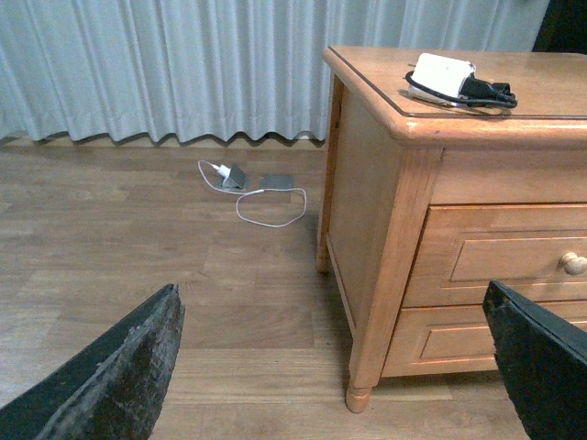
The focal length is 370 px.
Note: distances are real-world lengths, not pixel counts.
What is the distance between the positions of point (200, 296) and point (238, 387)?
0.871 ft

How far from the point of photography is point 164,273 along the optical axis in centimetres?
93.4

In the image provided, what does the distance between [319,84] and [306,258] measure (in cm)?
86.9

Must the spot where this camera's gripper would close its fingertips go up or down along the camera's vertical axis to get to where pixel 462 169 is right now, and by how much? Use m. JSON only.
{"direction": "up", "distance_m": 0.075}

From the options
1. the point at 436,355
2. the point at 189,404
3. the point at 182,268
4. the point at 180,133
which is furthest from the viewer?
the point at 180,133

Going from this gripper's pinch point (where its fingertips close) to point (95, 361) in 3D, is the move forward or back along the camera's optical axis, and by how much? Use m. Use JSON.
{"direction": "back", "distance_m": 0.033}

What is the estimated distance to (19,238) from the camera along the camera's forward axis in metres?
1.043

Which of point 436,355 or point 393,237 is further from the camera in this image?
point 436,355

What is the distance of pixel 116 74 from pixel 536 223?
5.072 feet

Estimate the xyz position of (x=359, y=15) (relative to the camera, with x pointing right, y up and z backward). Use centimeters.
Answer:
(25.5, 80.1, -138.4)

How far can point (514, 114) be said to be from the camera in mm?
326

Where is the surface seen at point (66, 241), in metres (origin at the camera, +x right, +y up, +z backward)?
(-0.647, -0.046, -1.036)

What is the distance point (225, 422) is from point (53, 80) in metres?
1.466

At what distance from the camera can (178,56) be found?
1.422 m

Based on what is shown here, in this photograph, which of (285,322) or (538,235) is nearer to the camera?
(538,235)

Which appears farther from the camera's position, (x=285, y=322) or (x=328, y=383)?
(x=285, y=322)

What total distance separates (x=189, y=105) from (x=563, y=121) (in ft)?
4.787

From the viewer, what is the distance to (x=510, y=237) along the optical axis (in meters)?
0.403

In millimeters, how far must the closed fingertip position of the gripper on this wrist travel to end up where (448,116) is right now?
269

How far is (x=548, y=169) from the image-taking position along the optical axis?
35.5 cm

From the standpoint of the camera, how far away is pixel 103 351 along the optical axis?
0.071 meters

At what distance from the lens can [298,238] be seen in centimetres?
108.5

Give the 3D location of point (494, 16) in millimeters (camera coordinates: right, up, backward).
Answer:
(758, 787, -1362)

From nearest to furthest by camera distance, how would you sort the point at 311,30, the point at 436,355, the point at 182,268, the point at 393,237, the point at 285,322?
the point at 393,237
the point at 436,355
the point at 285,322
the point at 182,268
the point at 311,30

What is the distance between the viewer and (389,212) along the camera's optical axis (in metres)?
0.377

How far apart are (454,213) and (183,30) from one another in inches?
53.33

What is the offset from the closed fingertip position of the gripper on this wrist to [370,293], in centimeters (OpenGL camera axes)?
(8.7, -6.4, -35.5)
